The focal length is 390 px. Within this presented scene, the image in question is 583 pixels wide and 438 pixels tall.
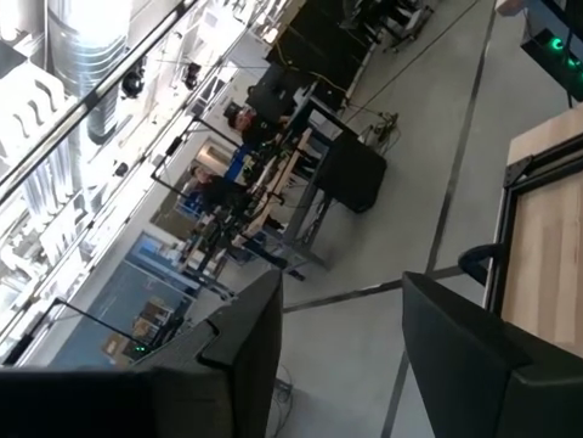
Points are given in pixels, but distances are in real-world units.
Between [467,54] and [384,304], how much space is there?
2.90 meters

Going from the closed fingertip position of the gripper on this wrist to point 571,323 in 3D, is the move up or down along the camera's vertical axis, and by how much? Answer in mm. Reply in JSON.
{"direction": "down", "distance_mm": 130}

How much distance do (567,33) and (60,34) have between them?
11.426ft

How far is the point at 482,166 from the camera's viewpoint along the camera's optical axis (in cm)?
264.6

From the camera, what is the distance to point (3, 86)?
2477 millimetres

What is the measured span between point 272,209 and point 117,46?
1.99 meters

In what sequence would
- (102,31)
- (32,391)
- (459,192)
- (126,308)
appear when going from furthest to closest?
(126,308) > (102,31) > (459,192) > (32,391)

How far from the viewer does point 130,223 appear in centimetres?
456.3

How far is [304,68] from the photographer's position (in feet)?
16.70

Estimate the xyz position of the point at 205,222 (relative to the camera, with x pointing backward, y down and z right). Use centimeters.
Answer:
(-444.4, 3.5, -94.6)

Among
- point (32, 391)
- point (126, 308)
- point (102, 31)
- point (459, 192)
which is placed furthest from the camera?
point (126, 308)

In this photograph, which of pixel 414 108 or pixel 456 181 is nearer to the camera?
pixel 456 181

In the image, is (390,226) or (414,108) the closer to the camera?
(390,226)

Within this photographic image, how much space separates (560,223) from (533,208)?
8.0cm

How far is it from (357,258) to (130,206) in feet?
8.86

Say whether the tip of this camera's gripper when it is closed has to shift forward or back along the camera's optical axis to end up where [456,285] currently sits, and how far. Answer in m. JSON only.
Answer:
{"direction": "forward", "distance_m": 2.101}

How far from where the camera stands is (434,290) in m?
0.09

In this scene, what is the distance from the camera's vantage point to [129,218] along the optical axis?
456.7 centimetres

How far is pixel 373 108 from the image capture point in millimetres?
5365

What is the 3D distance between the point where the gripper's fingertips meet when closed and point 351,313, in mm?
3085

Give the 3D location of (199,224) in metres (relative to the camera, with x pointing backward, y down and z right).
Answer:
(-4.476, 0.062, -1.021)

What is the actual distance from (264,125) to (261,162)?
45.2 cm

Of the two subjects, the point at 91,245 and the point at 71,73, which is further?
the point at 91,245

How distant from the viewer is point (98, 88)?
333.6 centimetres

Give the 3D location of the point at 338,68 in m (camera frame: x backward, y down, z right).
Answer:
(-5.227, -2.000, 0.629)

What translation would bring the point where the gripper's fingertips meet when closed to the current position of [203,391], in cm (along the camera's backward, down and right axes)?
(6.2, 0.0, -2.6)

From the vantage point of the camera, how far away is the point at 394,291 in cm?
273.6
